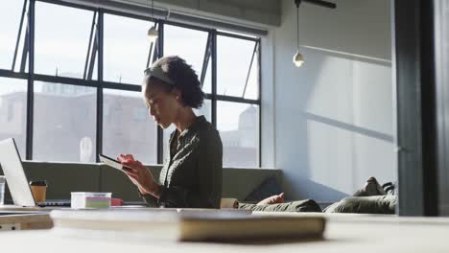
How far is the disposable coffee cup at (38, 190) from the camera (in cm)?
293.4
